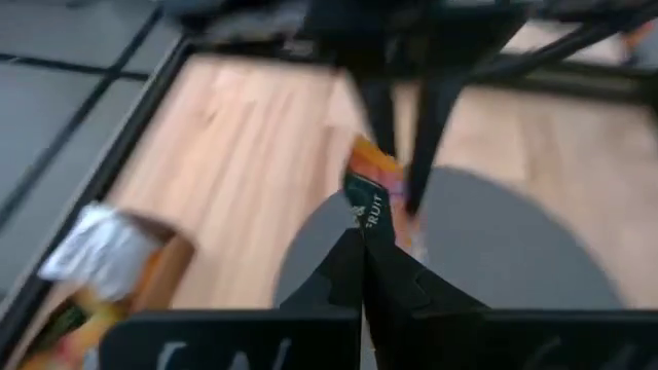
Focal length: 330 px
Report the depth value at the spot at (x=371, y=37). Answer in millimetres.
It's 114 millimetres away.
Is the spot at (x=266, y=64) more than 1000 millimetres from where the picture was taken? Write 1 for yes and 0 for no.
0
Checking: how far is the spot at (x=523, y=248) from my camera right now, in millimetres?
About 383 millimetres from the camera.
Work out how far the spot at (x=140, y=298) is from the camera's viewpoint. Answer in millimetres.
It's about 302 millimetres away.
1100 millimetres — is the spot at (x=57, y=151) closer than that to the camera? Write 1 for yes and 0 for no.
0
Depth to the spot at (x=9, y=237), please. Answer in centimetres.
122.5 centimetres or so.
